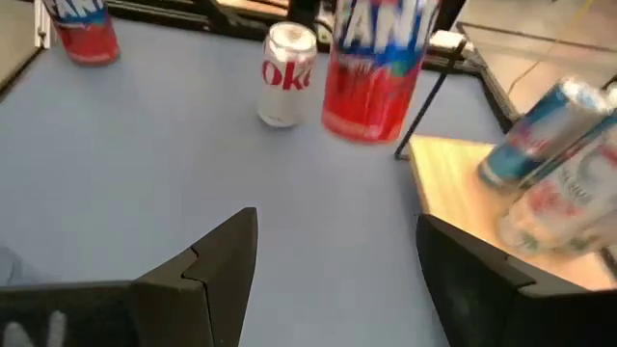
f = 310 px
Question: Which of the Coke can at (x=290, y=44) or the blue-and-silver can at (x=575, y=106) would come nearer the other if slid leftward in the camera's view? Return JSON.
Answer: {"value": "the blue-and-silver can"}

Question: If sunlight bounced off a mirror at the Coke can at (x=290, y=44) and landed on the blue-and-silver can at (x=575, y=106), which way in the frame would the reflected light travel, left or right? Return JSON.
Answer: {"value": "right"}

